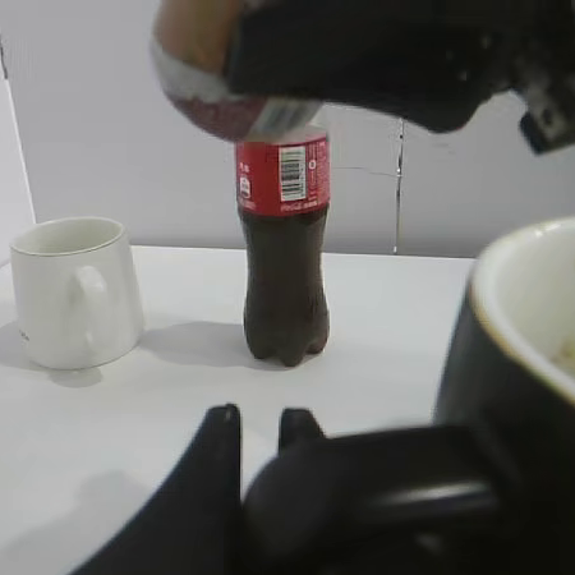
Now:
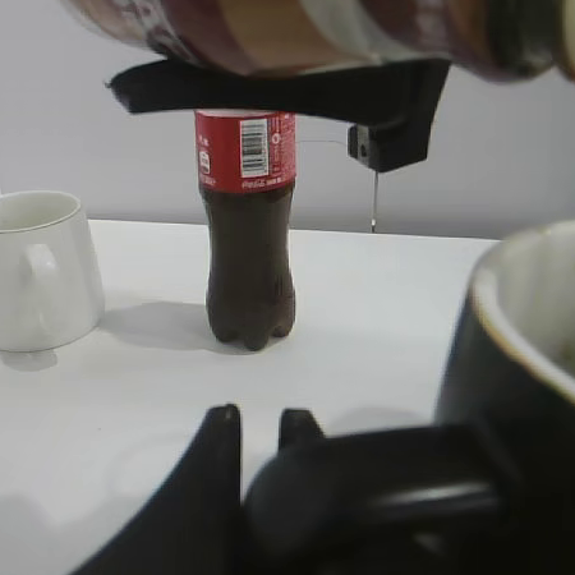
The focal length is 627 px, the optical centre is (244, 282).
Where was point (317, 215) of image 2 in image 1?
[349, 238]
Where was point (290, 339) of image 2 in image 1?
[324, 355]
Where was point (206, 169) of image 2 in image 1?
[246, 194]
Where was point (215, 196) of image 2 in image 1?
[254, 219]
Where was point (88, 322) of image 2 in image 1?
[130, 341]
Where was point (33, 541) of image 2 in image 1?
[92, 544]
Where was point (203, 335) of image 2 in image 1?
[241, 352]
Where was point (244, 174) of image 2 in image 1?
[283, 198]
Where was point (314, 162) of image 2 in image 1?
[340, 188]
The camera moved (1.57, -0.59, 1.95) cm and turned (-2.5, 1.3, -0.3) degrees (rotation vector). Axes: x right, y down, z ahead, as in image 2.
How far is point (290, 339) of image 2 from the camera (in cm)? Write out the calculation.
Match in image 1: (324, 355)
Lens distortion: small
Corrected for the turn = (324, 355) rotated by (2.5, -1.3, 0.3) degrees = (309, 328)
Parallax in x = 309 − 290 = 19 px
Pixels from centre = 309 − 244 = 65 px
Depth = (focal length × move right − pixels from centre × move ahead) / parallax = (627 × 1.57 − 65 × 1.95) / 19 = (984.39 − 126.75) / 19 = 857.64 / 19 = 45.1 cm
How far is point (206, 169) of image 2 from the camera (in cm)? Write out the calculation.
Match in image 1: (246, 194)
Lens distortion: small
Corrected for the turn = (246, 194) rotated by (2.5, -1.3, 0.3) degrees = (232, 166)
Parallax in x = 232 − 206 = 26 px
Pixels from centre = 232 − 244 = -12 px
Depth = (focal length × move right − pixels from centre × move ahead) / parallax = (627 × 1.57 − (-12) × 1.95) / 26 = (984.39 − (-23.4)) / 26 = 1007.79 / 26 = 38.8 cm
